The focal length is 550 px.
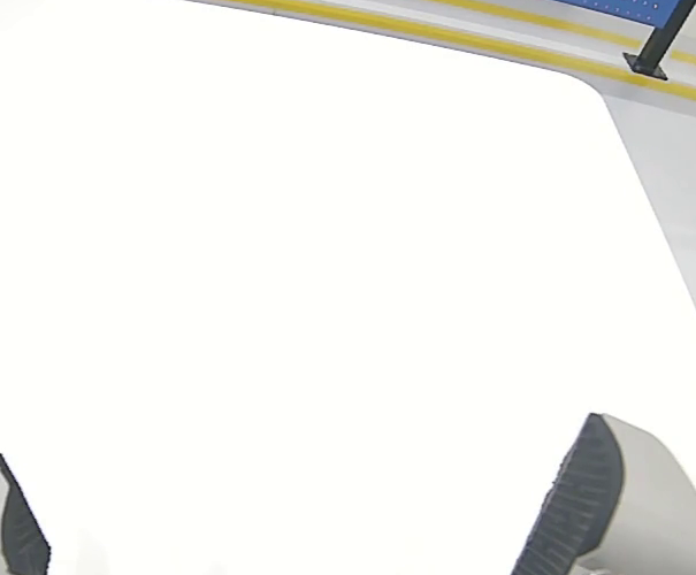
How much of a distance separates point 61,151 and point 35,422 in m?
0.175

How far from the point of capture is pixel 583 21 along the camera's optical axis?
7.298 ft

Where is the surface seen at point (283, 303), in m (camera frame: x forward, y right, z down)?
(0.266, -0.031, 0.009)

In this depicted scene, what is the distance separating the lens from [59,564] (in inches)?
6.58

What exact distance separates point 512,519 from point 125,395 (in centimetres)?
16.2

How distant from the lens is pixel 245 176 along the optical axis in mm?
327

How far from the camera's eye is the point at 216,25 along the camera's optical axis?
44.6cm

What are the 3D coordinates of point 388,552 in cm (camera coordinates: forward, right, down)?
(19.0, 1.4, 9.6)

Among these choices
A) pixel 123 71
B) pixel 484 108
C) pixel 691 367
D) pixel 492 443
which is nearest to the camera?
pixel 492 443

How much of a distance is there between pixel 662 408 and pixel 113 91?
1.187 ft

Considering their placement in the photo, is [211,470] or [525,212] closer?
[211,470]

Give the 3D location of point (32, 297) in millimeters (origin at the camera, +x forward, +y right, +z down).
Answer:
(242, -141, 4)

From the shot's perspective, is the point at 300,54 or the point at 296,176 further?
the point at 300,54

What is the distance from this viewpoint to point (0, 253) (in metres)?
0.257

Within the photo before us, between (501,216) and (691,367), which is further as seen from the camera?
(501,216)

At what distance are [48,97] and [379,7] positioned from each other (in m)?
1.809

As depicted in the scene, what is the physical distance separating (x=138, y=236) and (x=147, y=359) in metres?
0.077

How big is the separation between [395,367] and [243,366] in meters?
0.068

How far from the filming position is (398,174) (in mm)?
355

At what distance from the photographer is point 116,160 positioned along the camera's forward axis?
31.8cm

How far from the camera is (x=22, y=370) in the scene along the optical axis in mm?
216

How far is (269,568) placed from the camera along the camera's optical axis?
17.8 centimetres

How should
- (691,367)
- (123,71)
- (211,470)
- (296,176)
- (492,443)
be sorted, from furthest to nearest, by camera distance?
(123,71)
(296,176)
(691,367)
(492,443)
(211,470)
